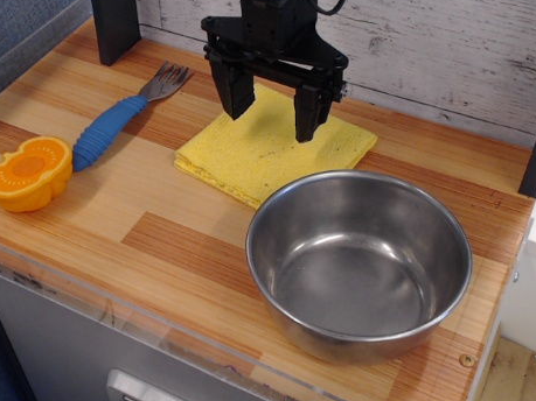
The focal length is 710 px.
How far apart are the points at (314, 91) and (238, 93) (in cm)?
7.4
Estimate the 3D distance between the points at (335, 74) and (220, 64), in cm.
8.0
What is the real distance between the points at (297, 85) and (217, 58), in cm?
5.9
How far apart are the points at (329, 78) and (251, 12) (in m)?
0.062
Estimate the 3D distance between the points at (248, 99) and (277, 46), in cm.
8.1
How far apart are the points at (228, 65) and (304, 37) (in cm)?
5.4
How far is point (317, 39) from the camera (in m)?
0.441
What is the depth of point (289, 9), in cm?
41.9
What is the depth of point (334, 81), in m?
0.433
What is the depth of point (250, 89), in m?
0.502
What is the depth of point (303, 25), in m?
0.442
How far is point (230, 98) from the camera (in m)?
0.483
